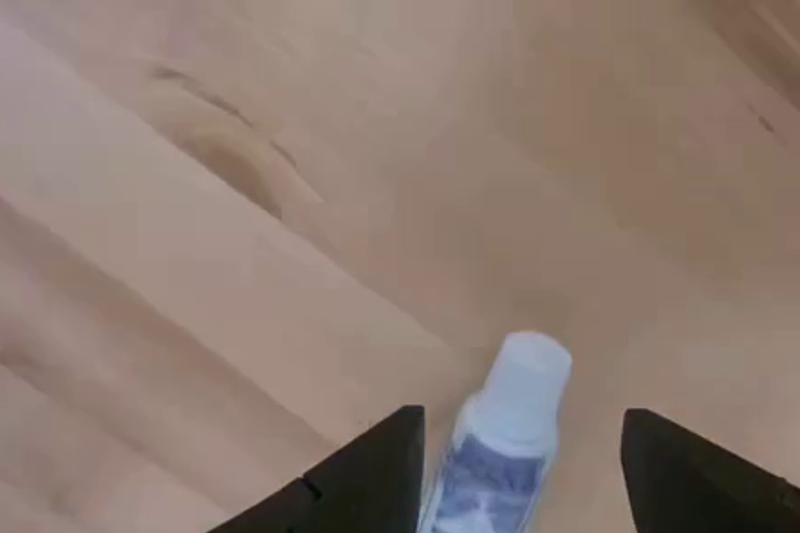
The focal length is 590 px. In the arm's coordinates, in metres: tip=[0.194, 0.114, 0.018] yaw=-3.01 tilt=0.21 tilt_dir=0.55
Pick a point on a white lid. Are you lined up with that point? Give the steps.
White lid: pixel (530, 373)
Spot straight below the gripper: (549, 355)
Gap right in the image ≈ -0.004 m
Gap up in the image ≈ -0.003 m
Image right, in the arm's axes = (cos(yaw), sin(yaw)) = (cos(-3.01), sin(-3.01)) = (-0.991, -0.131)
Image up, in the arm's axes = (-sin(yaw), cos(yaw)) = (0.131, -0.991)
Move = gap right × image right + gap up × image up = -0.004 × (-0.991, -0.131) + (-0.003) × (0.131, -0.991) = (0.004, 0.003) m
New position = tip + move = (0.194, 0.114) + (0.004, 0.003) = (0.198, 0.117) m
Length of the move = √(0.004² + 0.003²) = 0.005 m
Lined up (within 0.02 m)? 0.005 < 0.02, so yes
